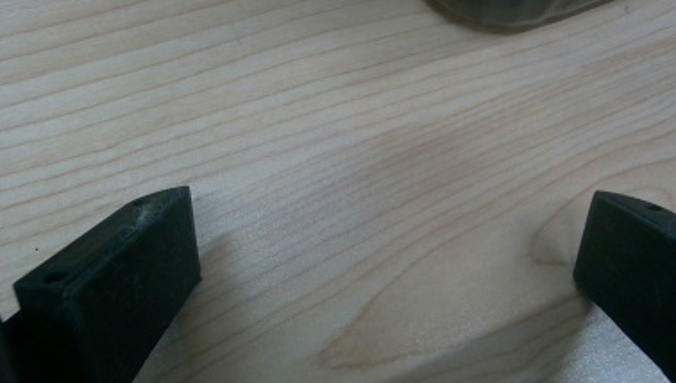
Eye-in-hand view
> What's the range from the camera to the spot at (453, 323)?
Maybe 9.2 centimetres.
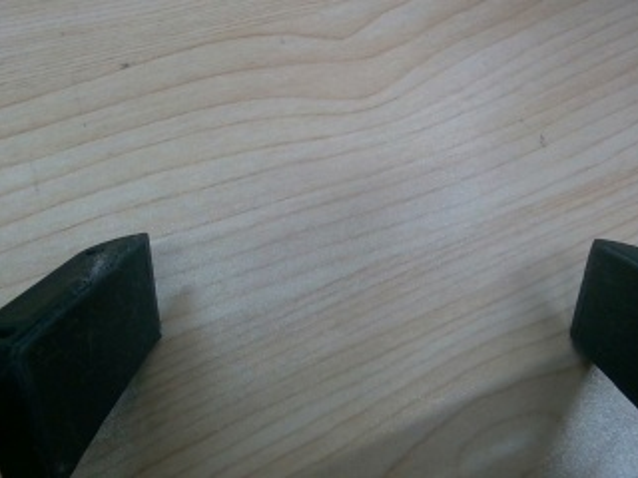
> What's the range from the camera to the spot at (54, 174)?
Maybe 11.5 centimetres.
